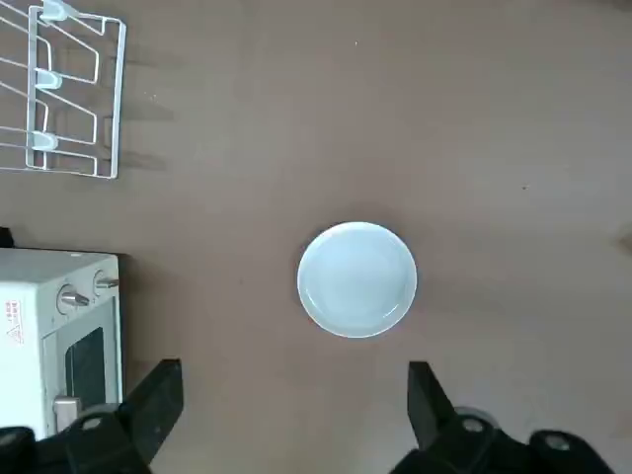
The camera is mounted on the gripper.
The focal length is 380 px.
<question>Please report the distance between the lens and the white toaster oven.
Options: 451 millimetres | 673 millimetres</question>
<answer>451 millimetres</answer>
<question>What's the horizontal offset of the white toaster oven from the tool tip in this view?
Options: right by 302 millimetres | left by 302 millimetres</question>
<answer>left by 302 millimetres</answer>
